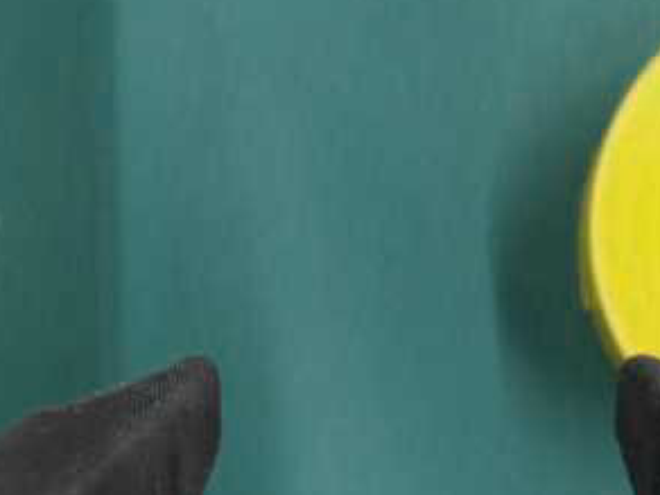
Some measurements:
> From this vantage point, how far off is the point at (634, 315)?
20.9 centimeters
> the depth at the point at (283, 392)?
22.8 centimeters
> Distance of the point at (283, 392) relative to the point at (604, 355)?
5.1 centimeters
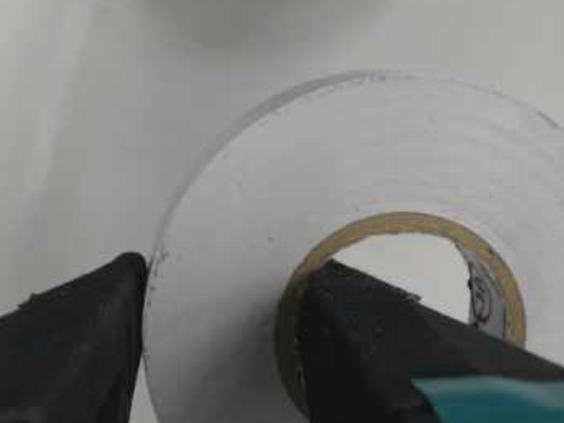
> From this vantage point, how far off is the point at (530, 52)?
25.0 centimeters
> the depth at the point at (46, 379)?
10.3 centimeters
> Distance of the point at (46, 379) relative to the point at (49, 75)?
16.4 centimeters
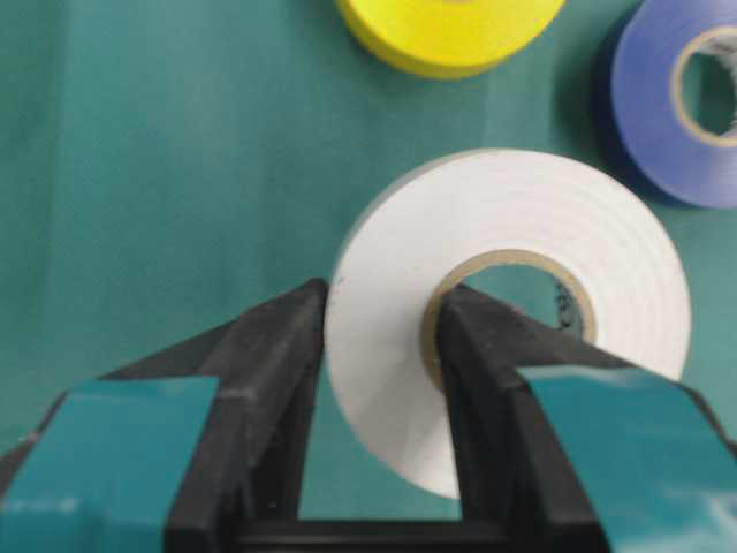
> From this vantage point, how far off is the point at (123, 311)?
22.4 centimeters
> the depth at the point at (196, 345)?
12.2 centimeters
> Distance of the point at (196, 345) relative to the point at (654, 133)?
16.7 centimeters
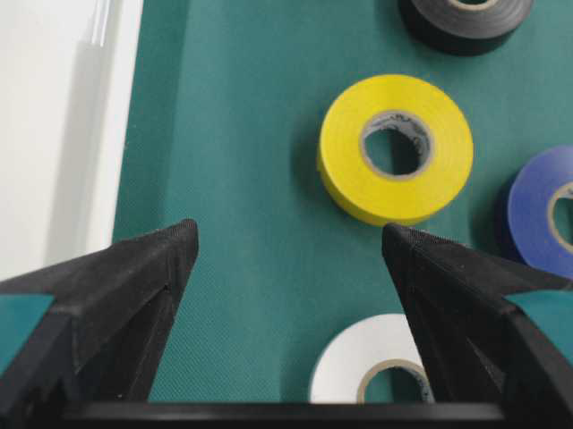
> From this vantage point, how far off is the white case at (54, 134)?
28.5 centimeters
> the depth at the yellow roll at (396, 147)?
29.3 centimeters
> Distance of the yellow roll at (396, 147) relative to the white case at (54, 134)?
17.3 centimeters
